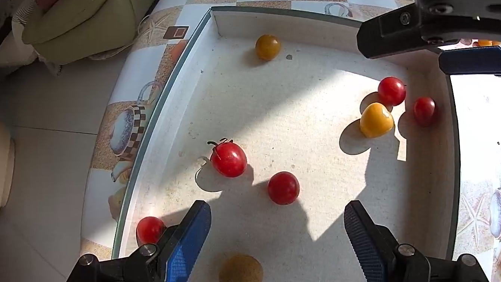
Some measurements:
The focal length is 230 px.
**Question:** Before the grasp: does the red cherry tomato located at (284,187) fit within a 0.3 inches grip aperture?
A) Yes
B) No
**Answer:** B

**Question:** Camera distance of the red cherry tomato located at (284,187)?
A) 20.4 inches
B) 10.4 inches
C) 39.9 inches
D) 5.3 inches
**Answer:** D

**Question:** Work out whether the yellow tomato located at (375,121) or the white tray located at (292,109) is the more distant one.
A) the yellow tomato
B) the white tray
**Answer:** B

